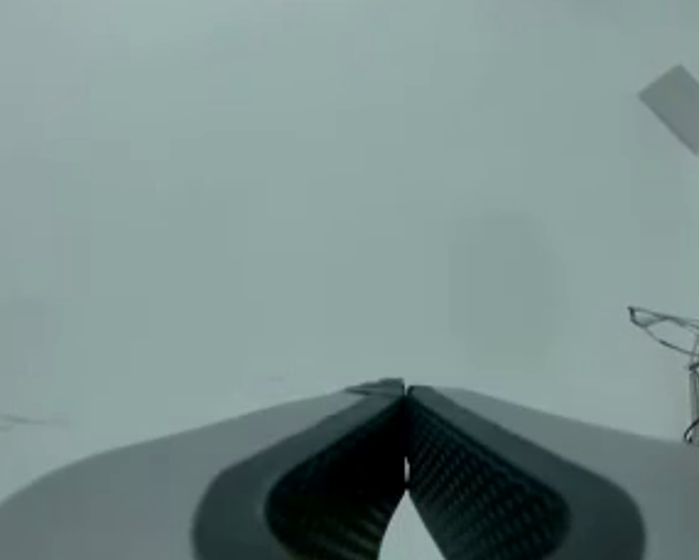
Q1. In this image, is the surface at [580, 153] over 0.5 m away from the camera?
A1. yep

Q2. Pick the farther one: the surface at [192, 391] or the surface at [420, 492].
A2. the surface at [192, 391]

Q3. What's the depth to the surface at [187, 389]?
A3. 0.45 m or so.

